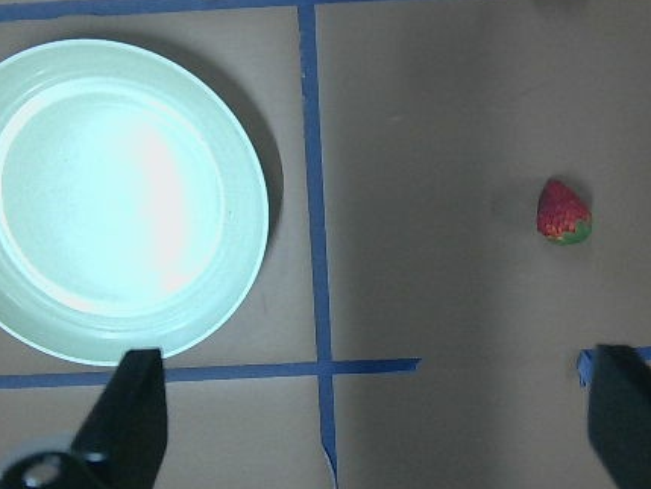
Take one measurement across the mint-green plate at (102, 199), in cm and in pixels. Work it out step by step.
Actual size ~ 19.9 cm
Opposite edges: (100, 41), (100, 363)
Size in pixels = 363 - 41 = 322 px
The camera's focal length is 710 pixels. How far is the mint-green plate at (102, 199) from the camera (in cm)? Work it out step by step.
Depth = focal length * actual size / size in pixels = 710 * 19.9 / 322 = 43.9 cm
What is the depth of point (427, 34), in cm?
41.0
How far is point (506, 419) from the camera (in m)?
0.48
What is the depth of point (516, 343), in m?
0.46
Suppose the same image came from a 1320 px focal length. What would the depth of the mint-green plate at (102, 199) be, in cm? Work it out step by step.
Depth = focal length * actual size / size in pixels = 1320 * 19.9 / 322 = 81.6 cm
